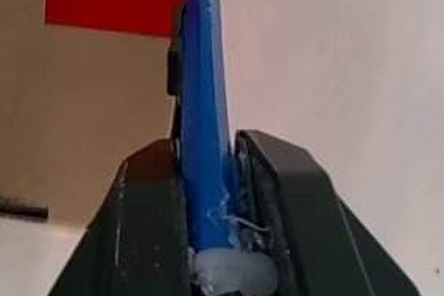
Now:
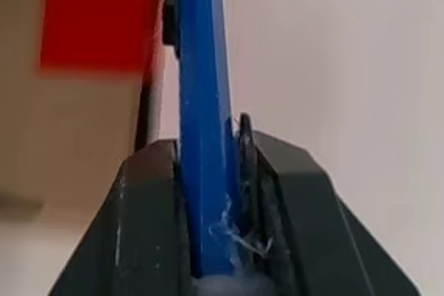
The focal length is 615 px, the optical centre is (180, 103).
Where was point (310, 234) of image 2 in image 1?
on the gripper
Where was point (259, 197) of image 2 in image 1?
on the gripper
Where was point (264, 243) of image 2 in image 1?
on the gripper
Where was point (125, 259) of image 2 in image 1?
on the gripper
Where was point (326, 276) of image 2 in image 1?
on the gripper
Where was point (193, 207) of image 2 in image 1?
on the gripper
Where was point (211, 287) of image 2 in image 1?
on the gripper
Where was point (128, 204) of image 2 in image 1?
on the gripper
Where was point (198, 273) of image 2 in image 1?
on the gripper
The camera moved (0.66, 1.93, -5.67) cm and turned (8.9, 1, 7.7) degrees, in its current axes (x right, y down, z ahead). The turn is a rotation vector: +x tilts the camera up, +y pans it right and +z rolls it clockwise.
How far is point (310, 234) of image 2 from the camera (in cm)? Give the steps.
Match in image 1: it moves with the camera, so can't triangulate
Estimated depth ≈ 6.7 cm
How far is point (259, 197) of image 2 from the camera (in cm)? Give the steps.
Match in image 1: it moves with the camera, so can't triangulate
Estimated depth ≈ 7.7 cm
